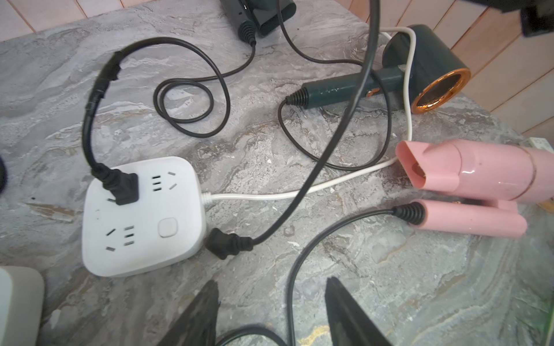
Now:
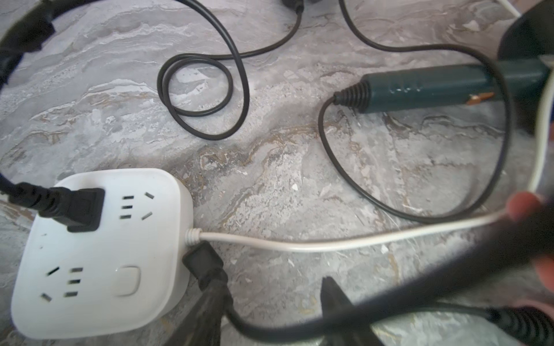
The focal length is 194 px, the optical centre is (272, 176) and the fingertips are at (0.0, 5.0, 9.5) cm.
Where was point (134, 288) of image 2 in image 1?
[175, 230]
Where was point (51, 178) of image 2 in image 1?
[76, 181]
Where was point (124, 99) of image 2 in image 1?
[127, 116]
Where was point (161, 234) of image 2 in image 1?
[185, 196]
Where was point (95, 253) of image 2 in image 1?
[140, 215]
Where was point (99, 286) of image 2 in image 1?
[149, 234]
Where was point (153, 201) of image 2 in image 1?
[175, 176]
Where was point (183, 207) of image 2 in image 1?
[196, 179]
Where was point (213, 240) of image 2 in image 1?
[221, 199]
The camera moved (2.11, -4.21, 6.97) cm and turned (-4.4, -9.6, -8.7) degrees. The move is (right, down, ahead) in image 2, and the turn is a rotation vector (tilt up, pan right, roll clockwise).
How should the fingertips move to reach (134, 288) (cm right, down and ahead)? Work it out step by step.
Same point in image 1: (175, 230)
Lens distortion: small
With the camera's turn undone = (175, 230) rotated by (4.4, 9.6, 8.7) degrees = (209, 200)
Shift in y = 200 - 288 = -88 px
Pixels from centre = 200 - 176 = 24 px
Depth = (focal length * move down - pixels from centre * move ahead) / shift = (194 * (-4.21) - 24 * 6.97) / (-88) = (-816.74 - 167.28) / (-88) = -984.02 / (-88) = 11.2 cm
Right of the camera: about -8.0 cm
Down from the camera: about 6.0 cm
From the fingertips = (right, down, depth) - fingertips = (-8.0, 6.0, 11.2) - (0.0, 5.0, 9.5) = (-8.0, 1.0, 1.7) cm
Between the fingers? no
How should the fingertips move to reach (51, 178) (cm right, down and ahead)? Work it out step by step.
Same point in image 1: (76, 181)
Lens distortion: small
With the camera's turn undone = (76, 181) rotated by (4.4, 9.6, 8.7) degrees = (134, 143)
Shift in x = 134 - 51 = 83 px
Pixels from centre = 134 - 272 = -138 px
Depth = (focal length * move right - pixels from centre * move ahead) / shift = (194 * 2.11 - (-138) * 6.97) / 83 = (409.34 - (-961.86)) / 83 = 1371.2 / 83 = 16.5 cm
Right of the camera = (x - centre x) * depth / focal length = (51 - 272) * 16.5 / 194 = -18.8 cm
Down from the camera = (y - centre y) * depth / focal length = (178 - 176) * 16.5 / 194 = 0.2 cm
From the fingertips = (right, down, depth) - fingertips = (-18.8, 0.2, 16.5) - (0.0, 5.0, 9.5) = (-18.8, -4.8, 7.0) cm
Between the fingers? no
